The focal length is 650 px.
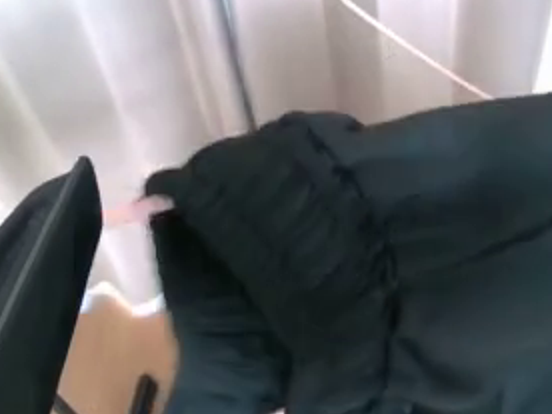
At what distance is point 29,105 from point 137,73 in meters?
0.196

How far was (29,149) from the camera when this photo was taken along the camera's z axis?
1.081m

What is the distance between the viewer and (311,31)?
0.848m

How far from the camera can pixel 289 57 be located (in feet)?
2.903

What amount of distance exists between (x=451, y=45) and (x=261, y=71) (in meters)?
0.260

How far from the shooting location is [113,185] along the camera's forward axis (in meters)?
1.136

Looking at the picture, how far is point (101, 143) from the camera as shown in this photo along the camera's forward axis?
3.482 ft

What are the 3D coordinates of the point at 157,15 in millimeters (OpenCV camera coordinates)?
(-156, -252, 852)

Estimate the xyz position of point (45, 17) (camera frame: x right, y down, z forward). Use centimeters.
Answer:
(-31.2, -25.7, 87.8)

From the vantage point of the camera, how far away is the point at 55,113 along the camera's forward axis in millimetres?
1013

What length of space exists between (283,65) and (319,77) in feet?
0.178

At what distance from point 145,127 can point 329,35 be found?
1.107 ft

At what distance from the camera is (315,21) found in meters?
0.837

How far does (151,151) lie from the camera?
105.7 cm

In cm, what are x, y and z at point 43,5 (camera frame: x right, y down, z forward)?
(-31.0, -26.9, 86.5)

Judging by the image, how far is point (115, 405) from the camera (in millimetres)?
1366

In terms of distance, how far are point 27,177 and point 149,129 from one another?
0.916 ft
